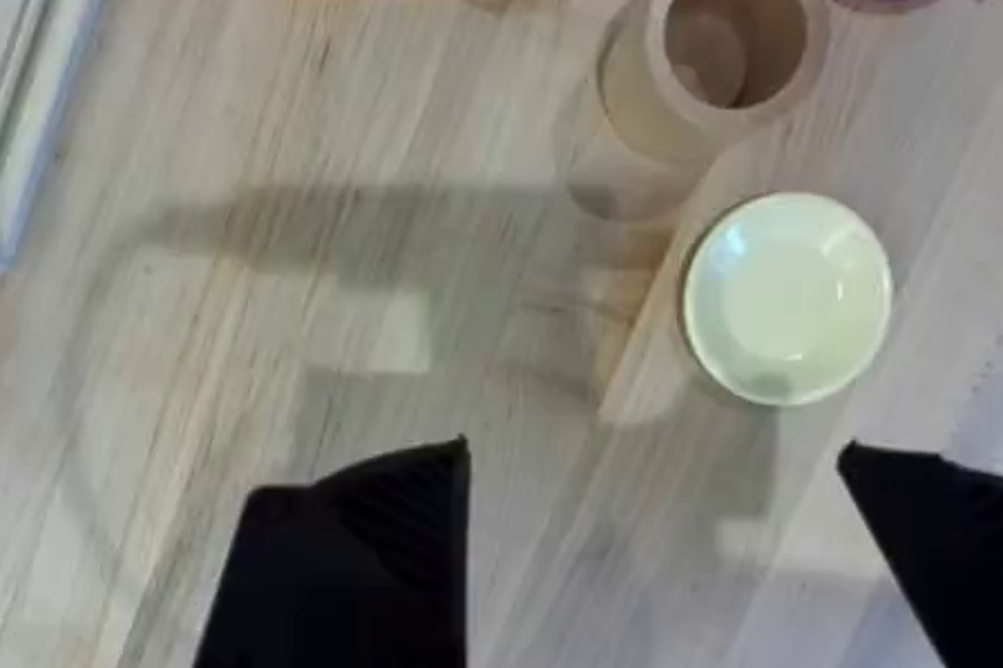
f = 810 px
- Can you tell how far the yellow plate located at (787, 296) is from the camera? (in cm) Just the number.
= 31.3
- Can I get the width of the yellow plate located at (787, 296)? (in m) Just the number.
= 0.081
